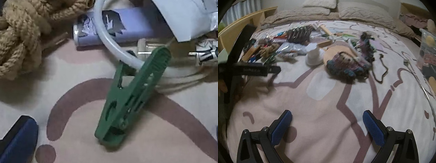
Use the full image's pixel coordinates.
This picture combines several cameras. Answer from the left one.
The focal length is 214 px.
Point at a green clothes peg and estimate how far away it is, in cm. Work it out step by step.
Location: (133, 90)
Edges: (111, 83), (147, 102)
Apparent size = sqrt((147 - 111)^2 + (102 - 83)^2) = 41 px
Actual size: about 1.9 cm
Depth = focal length * actual size / apparent size = 214 * 1.9 / 41 = 9.9 cm
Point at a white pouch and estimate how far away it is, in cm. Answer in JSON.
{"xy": [192, 7], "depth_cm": 10.8}
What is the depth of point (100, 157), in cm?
9.3
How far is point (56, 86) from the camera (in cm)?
11.1
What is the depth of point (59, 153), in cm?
9.2
